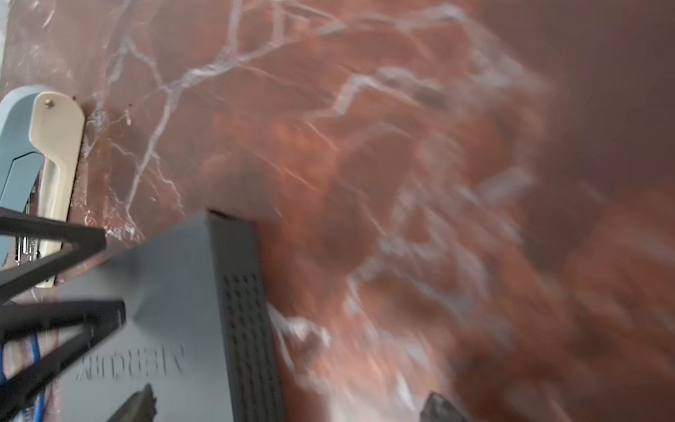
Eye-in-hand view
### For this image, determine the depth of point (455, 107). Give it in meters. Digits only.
0.111

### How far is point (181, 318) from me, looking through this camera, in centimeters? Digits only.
13.3

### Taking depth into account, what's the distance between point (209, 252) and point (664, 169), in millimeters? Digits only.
126

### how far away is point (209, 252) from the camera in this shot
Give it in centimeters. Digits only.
12.7

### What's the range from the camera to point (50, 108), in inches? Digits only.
9.0

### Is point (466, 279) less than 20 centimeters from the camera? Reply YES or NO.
YES

